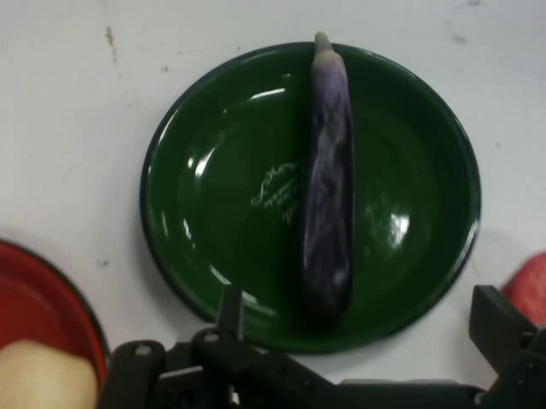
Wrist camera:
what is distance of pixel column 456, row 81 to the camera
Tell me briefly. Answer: Pixel column 456, row 81 sits about 40.6 centimetres away.
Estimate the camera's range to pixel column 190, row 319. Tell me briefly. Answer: 34.0 centimetres.
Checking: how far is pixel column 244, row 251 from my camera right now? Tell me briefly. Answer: 35.4 centimetres.
